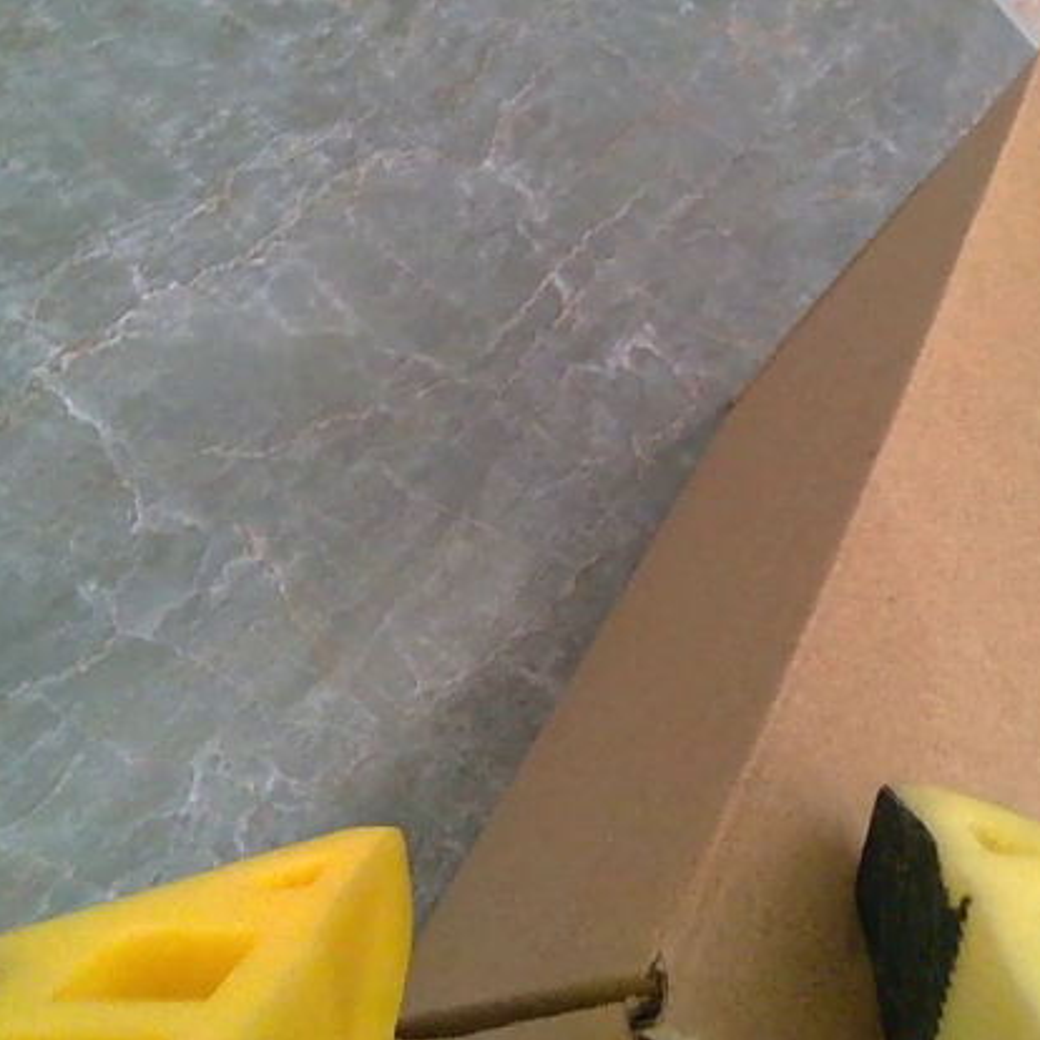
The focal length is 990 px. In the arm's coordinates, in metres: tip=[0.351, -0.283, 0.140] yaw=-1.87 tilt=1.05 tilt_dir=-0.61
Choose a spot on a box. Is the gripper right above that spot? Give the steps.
Box: at (913, 556)
Spot straight below the gripper: (635, 847)
Offset right in the image ≈ 0.032 m
Offset up in the image ≈ 0.033 m
Image right, in the arm's axes = (cos(yaw), sin(yaw)) = (cos(-1.87), sin(-1.87)) = (-0.295, -0.956)
Image up, in the arm's axes = (-sin(yaw), cos(yaw)) = (0.956, -0.295)
Move = offset right × image right + offset up × image up = 0.032 × (-0.295, -0.956) + 0.033 × (0.956, -0.295) = (0.022, -0.040) m
Target = tip + move = (0.351, -0.283) + (0.022, -0.040) = (0.373, -0.323) m
Distance to move = √(0.022² + (-0.040)²) = 0.046 m
Lined up (within 0.02 m)? 0.046 ≥ 0.02, so no
